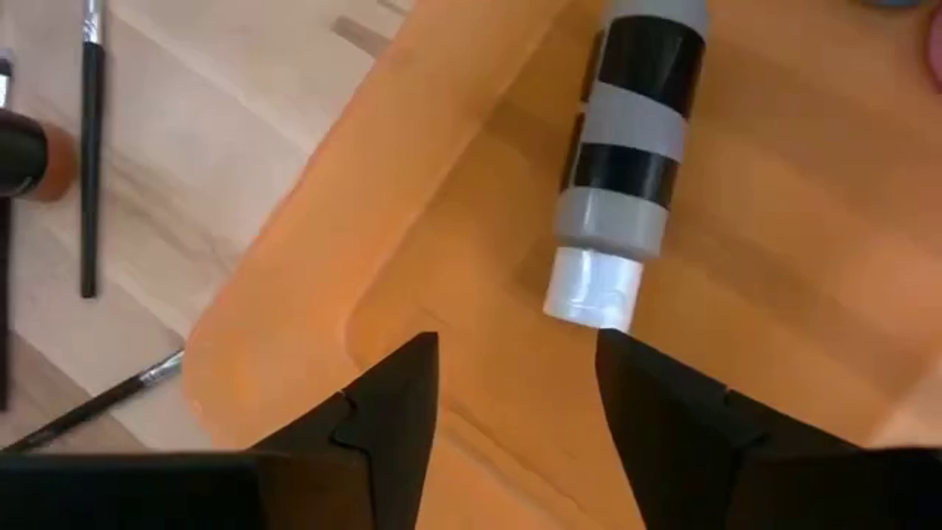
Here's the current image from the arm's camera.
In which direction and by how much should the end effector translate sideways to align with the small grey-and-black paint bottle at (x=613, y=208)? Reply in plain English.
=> Taken left-right from the claw, the small grey-and-black paint bottle is located 2.7cm to the right.
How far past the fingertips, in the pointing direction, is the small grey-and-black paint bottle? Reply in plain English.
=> Moving straight along its axis, the tool tip reaches the level of the small grey-and-black paint bottle after 4.0cm.
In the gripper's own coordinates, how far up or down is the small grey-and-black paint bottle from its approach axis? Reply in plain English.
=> In the eye-in-hand camera, the up/down gap between the gripper's aim and the small grey-and-black paint bottle is 2.2cm up.
